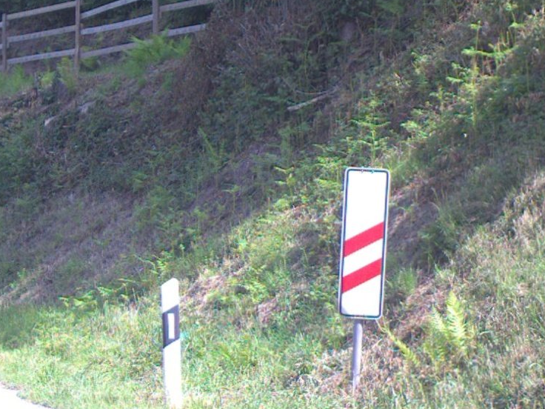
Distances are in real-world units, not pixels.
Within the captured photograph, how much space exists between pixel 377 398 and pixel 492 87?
5.82 meters

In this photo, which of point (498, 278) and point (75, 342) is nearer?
point (498, 278)

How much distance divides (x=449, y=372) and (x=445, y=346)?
63cm

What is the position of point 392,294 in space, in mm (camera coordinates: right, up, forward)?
(796, -597, 17002)

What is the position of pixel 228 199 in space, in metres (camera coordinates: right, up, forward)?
(-0.46, 0.05, 26.42)

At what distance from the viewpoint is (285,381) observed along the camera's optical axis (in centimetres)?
1810

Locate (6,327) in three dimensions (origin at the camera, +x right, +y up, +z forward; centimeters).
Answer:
(-285, -132, 2712)

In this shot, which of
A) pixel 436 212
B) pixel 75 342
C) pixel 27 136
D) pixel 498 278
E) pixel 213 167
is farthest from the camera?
pixel 27 136

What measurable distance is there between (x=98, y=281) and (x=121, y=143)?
396 centimetres

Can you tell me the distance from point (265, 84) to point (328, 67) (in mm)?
949

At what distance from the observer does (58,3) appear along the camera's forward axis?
4671 centimetres

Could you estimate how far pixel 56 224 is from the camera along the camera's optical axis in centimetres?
3066

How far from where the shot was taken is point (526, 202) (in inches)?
719

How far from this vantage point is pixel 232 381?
18.9 metres

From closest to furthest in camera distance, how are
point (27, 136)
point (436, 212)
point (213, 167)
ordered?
point (436, 212)
point (213, 167)
point (27, 136)

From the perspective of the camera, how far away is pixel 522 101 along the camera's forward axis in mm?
20024

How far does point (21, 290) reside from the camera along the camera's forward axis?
29.5 metres

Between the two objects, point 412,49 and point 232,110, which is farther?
point 232,110

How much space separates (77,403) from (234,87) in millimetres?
10096

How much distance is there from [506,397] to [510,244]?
331cm

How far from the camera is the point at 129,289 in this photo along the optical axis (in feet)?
84.6

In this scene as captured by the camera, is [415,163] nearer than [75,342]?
Yes

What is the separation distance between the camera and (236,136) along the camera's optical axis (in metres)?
28.0
